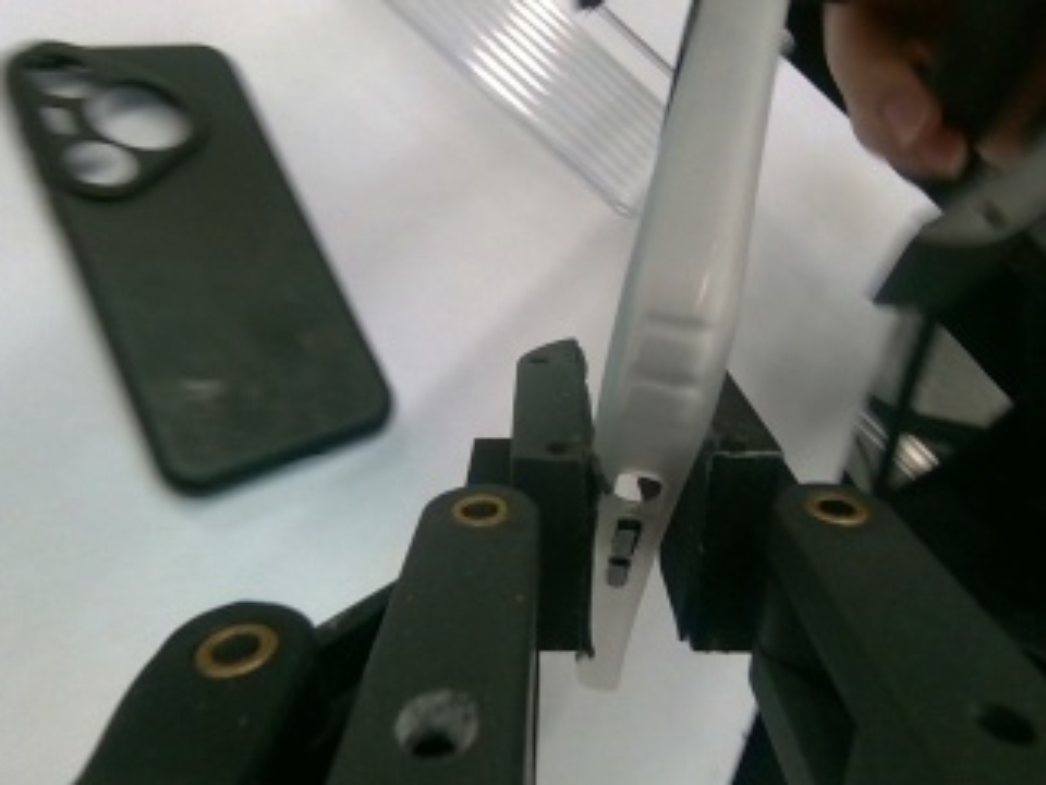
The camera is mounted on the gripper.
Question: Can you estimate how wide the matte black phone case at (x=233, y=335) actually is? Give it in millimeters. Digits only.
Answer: 73

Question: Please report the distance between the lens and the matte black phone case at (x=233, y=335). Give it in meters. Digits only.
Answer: 0.229

